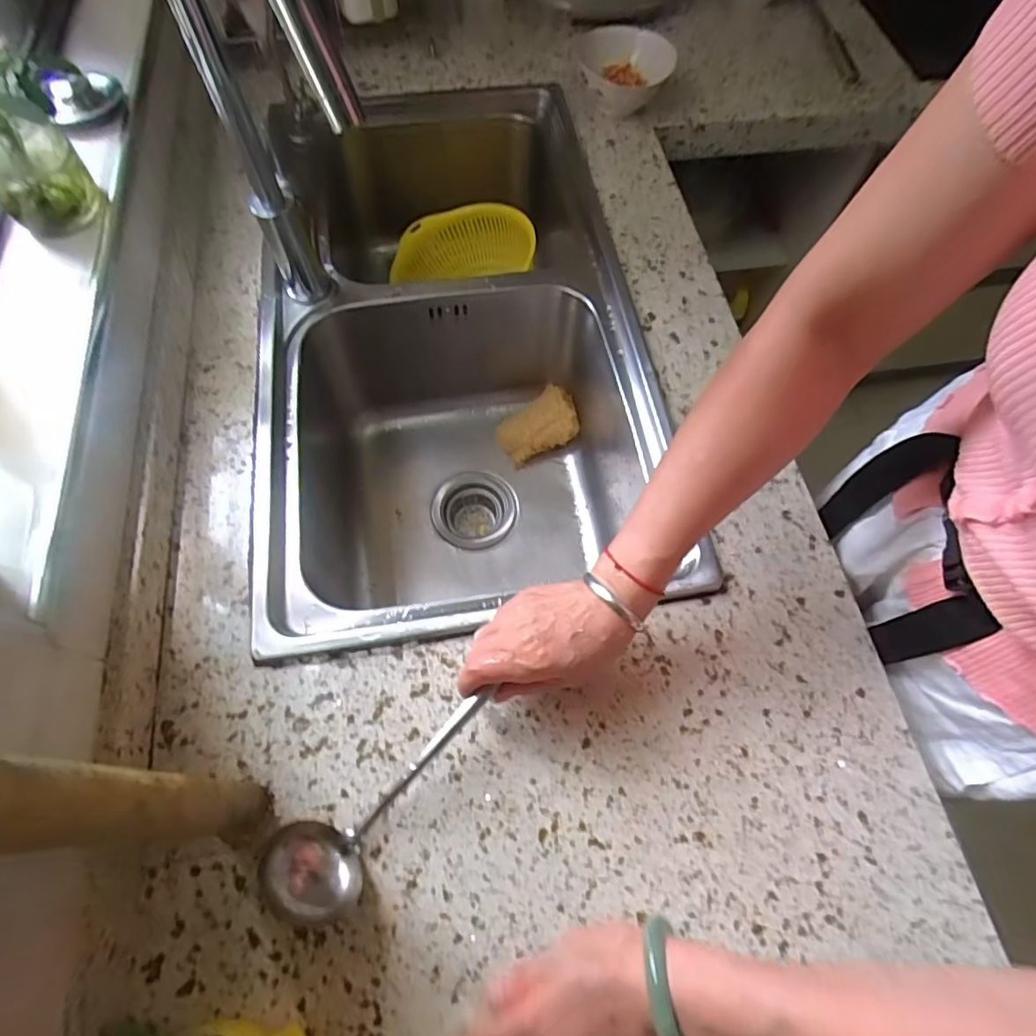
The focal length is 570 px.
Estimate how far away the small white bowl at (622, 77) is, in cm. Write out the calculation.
Endpoints: (578, 59), (677, 59)
Actual size ≈ 13.4 cm
Size in the image = 677 - 578 = 99 px
Depth = focal length · actual size / size in the image = 570 · 13.4 / 99 = 77.2 cm
